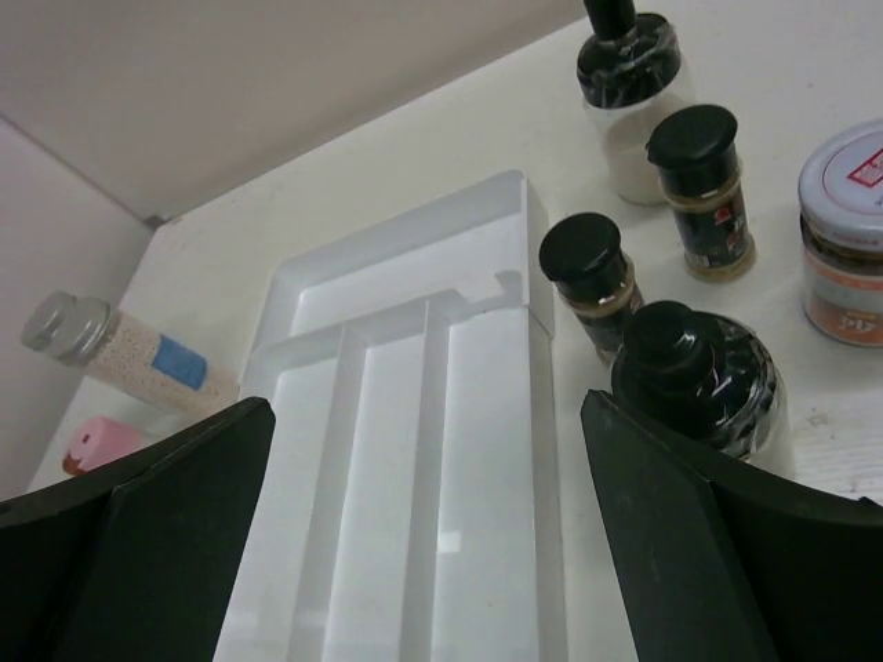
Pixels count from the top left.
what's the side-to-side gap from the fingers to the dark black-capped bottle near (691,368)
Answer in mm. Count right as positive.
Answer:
86
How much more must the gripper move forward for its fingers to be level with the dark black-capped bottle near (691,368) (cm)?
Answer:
2.4
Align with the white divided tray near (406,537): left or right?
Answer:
left
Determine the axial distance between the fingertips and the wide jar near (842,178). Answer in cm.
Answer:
10.7
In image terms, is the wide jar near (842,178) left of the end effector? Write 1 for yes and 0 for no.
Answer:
0
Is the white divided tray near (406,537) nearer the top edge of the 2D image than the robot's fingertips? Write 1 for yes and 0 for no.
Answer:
0
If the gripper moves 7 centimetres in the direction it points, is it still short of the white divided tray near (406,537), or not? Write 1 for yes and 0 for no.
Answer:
0
